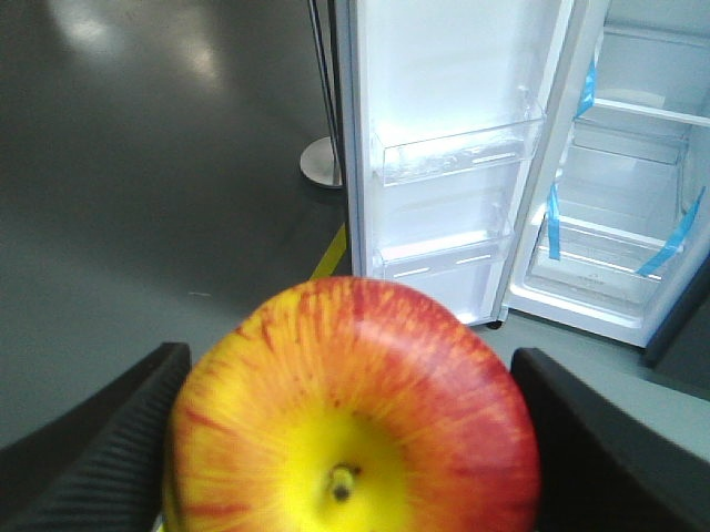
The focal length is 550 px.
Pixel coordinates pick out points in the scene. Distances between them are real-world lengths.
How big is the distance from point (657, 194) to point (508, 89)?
796mm

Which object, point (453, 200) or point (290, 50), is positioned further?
point (290, 50)

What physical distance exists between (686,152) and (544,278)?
0.470m

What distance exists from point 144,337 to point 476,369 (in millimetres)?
1568

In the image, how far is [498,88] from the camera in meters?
0.899

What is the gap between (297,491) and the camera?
90 millimetres

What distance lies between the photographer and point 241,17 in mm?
2816

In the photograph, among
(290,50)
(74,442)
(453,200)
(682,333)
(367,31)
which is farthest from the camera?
(290,50)

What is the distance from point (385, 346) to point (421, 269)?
3.506 feet

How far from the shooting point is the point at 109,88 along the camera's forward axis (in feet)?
7.955

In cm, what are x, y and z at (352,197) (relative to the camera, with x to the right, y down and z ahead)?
(-0.2, -9.1, 99.0)

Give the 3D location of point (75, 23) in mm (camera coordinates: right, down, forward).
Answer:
(-1435, -1165, 2870)

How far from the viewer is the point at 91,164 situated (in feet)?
6.770

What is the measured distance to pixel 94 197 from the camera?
76.24 inches

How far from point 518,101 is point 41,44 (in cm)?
267.2

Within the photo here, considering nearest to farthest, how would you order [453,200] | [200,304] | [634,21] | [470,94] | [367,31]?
[367,31], [470,94], [453,200], [634,21], [200,304]

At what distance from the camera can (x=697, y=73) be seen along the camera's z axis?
1.318 m

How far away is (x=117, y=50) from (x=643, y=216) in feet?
7.870

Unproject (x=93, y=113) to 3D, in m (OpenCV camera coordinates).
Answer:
(-1.076, -0.559, 2.297)

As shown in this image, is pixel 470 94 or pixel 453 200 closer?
pixel 470 94

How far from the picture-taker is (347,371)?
93 mm

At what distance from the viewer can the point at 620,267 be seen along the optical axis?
51.08 inches

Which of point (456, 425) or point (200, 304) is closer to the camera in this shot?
point (456, 425)
